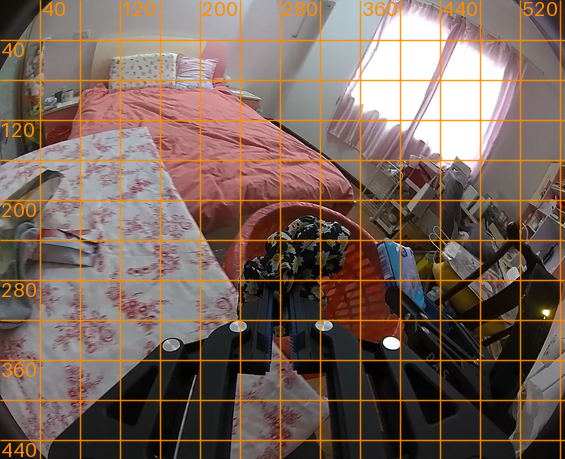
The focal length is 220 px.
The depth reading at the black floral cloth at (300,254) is 115 millimeters.
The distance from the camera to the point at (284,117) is 2983 millimeters.
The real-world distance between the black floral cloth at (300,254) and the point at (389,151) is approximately 2350 millimeters.
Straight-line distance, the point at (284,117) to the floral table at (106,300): 3349 millimeters.
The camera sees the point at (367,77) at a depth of 1929 millimeters.
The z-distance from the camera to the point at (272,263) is 109 millimeters.
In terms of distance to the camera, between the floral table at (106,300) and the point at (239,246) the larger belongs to the point at (239,246).
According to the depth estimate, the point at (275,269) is 104 millimeters from the camera.
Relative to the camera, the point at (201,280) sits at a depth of 202 millimeters.
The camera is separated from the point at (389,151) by 1998 millimeters.
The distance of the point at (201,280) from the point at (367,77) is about 2739 millimeters.
